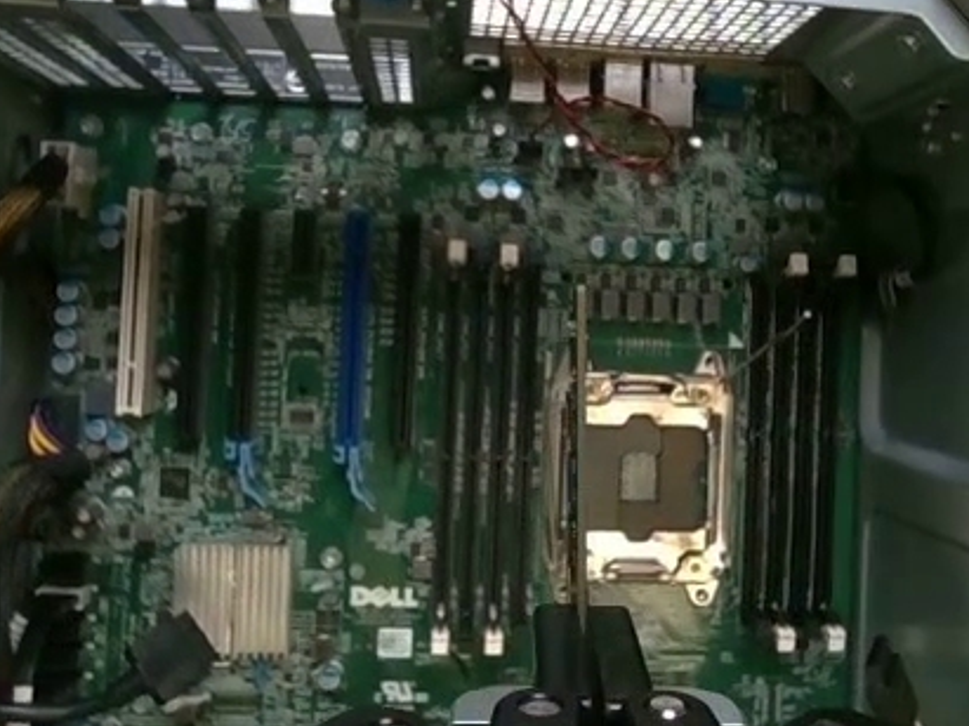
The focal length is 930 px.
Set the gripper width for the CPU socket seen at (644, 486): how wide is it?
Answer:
2.9 inches
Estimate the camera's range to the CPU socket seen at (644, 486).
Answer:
14.7 inches
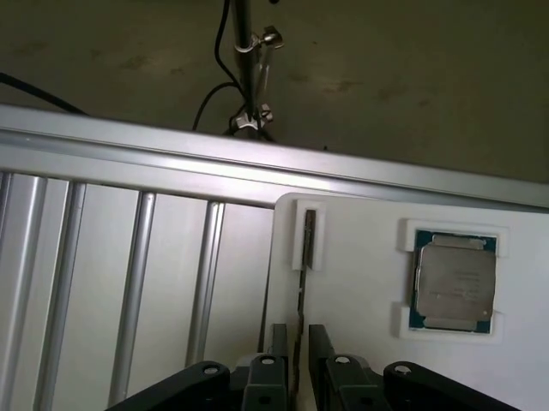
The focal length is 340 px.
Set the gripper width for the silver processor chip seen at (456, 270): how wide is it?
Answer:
1.7 inches
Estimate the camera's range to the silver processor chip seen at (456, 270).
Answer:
7.1 inches
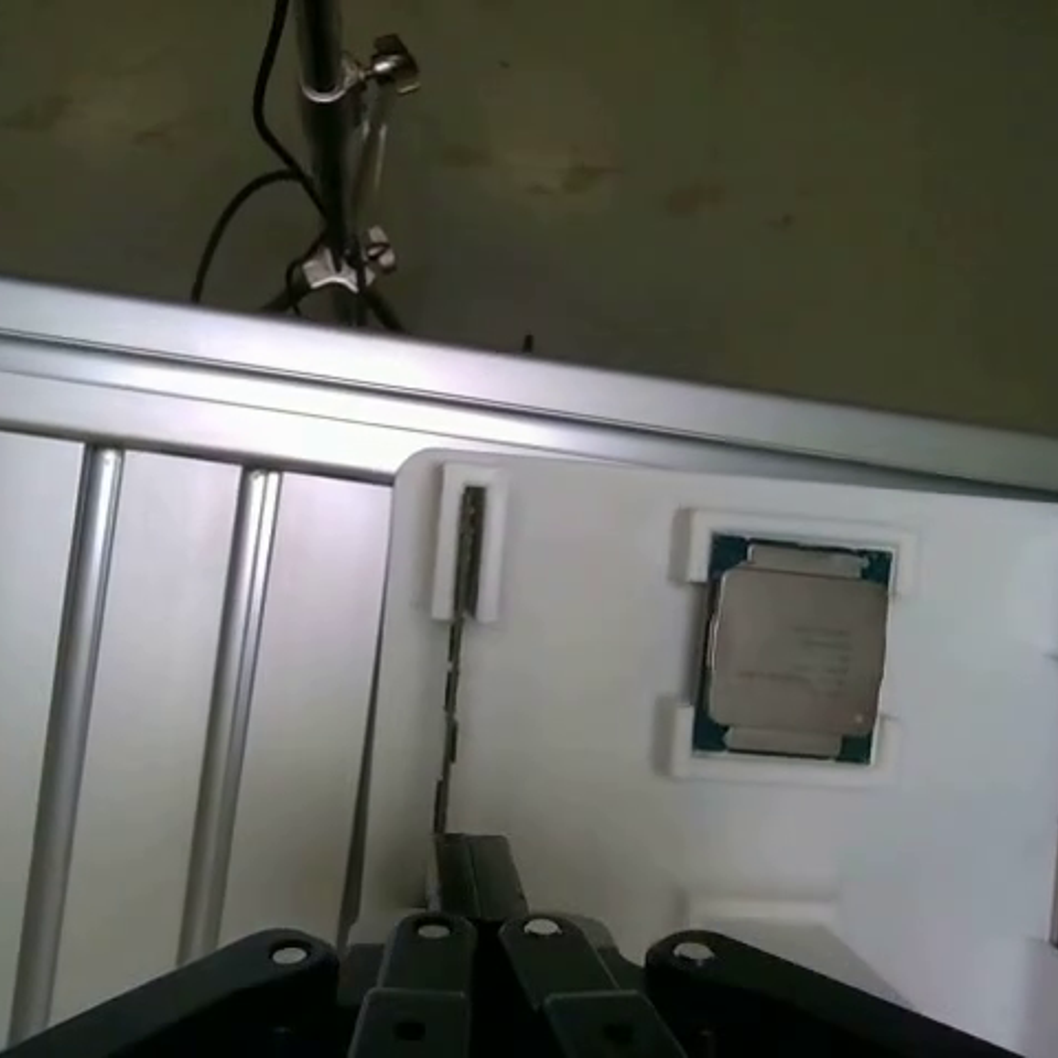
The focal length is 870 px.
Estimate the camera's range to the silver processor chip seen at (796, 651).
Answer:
8.1 inches
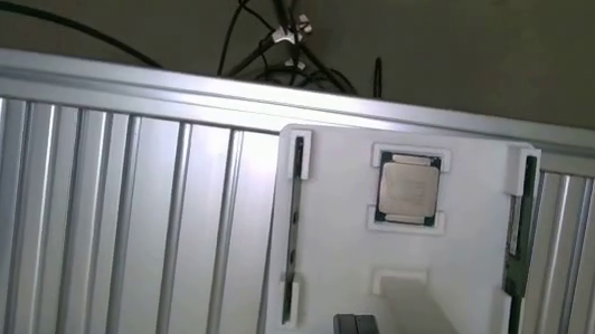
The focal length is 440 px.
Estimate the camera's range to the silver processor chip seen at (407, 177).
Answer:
12.8 inches
